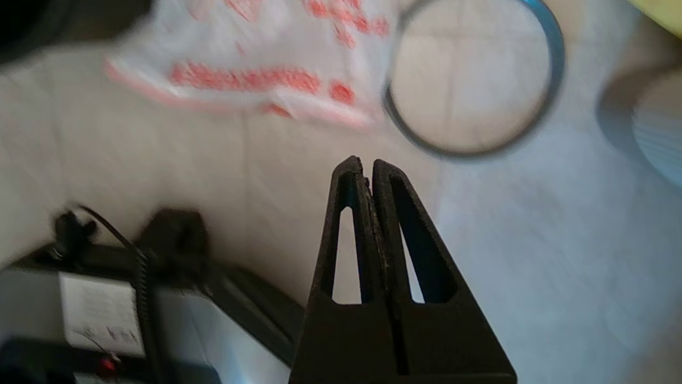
**Question:** How far does the spot at pixel (600, 216) lie from the point of view of this shot?
**Answer:** 676 mm

**Question:** Depth comparison between the spot at pixel (648, 243) and the spot at pixel (235, 29): which is farther?
**Answer:** the spot at pixel (648, 243)

**Question:** Does the spot at pixel (577, 312) appear closer to the camera than the spot at pixel (22, 340) in this picture?
**Answer:** no

**Question:** Tell me the distance from the viewpoint to the spot at pixel (528, 339).
**Answer:** 745 mm

**Question:** Is the spot at pixel (319, 104) less than 400 mm from the camera?
**Answer:** no

**Question:** How far is it from the spot at pixel (22, 340) over to the spot at pixel (577, 312)?
**Answer:** 822 mm

**Question:** Find the real distance, not the image one, between the spot at pixel (319, 104) and the spot at pixel (235, 29).
**Answer:** 149 mm

